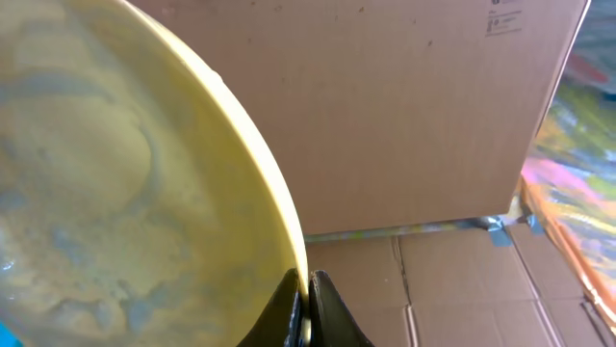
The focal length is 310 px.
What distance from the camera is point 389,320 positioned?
0.588 meters

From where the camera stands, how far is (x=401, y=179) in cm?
56.2

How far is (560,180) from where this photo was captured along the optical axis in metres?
0.620

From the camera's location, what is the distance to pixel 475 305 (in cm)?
56.2

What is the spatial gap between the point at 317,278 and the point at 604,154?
0.803 meters

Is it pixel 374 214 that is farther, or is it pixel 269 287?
pixel 374 214

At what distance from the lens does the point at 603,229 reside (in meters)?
0.559

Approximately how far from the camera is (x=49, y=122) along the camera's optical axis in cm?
12.7

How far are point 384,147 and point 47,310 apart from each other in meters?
0.457

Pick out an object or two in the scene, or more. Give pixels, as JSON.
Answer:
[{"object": "yellow-green plate", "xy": [126, 183]}]

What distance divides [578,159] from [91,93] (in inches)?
32.23

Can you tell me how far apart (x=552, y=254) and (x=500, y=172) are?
0.194m

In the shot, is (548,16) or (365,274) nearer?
(548,16)

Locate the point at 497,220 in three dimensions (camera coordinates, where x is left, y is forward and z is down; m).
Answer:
(-0.387, 0.626, 0.097)

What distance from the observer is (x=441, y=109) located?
1.508 ft

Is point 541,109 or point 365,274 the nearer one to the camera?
point 541,109

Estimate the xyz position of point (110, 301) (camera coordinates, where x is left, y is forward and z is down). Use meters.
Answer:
(0.098, 0.156, 0.065)

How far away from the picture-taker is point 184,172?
0.115 meters
